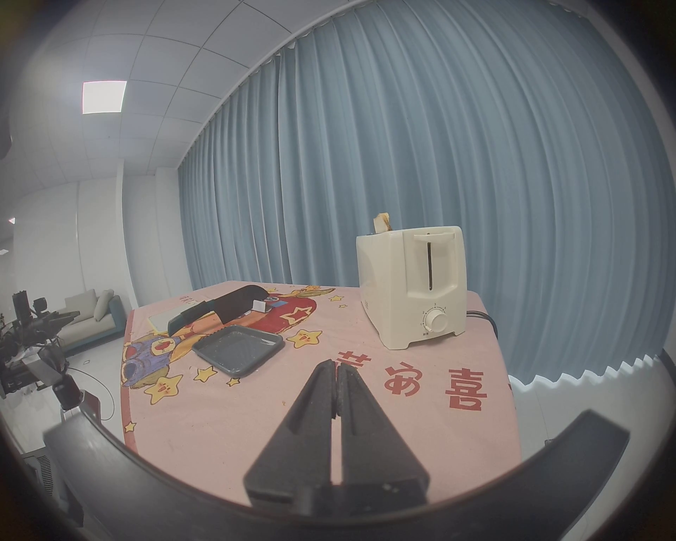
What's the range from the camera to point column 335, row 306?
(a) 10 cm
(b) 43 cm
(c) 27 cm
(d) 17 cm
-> b
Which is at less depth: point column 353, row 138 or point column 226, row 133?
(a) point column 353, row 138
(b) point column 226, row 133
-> a
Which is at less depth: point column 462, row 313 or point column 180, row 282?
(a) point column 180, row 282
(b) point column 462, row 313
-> b
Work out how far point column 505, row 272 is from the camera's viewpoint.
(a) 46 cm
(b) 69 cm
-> b
